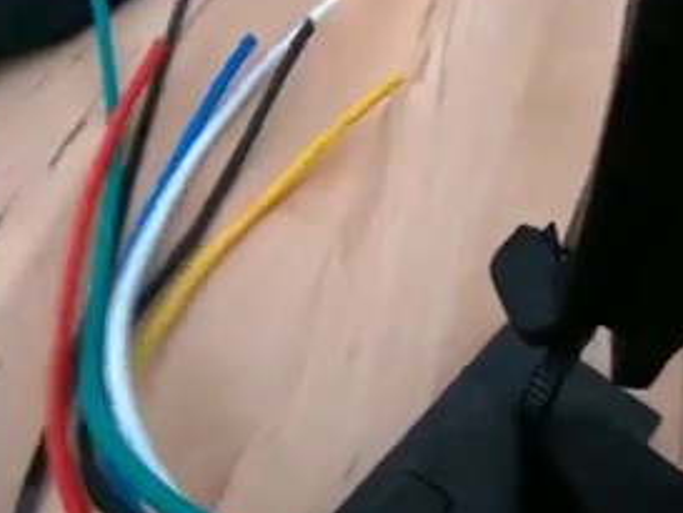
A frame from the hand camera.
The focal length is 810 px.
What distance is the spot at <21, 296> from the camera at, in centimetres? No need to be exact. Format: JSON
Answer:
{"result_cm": 25}
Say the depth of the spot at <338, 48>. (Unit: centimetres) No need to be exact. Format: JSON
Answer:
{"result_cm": 31}
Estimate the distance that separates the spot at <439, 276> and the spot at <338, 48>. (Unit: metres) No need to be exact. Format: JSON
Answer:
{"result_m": 0.11}
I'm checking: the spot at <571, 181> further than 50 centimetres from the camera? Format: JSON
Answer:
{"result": false}
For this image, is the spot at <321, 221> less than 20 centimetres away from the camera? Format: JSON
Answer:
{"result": false}
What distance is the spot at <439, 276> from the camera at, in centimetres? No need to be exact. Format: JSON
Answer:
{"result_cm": 25}
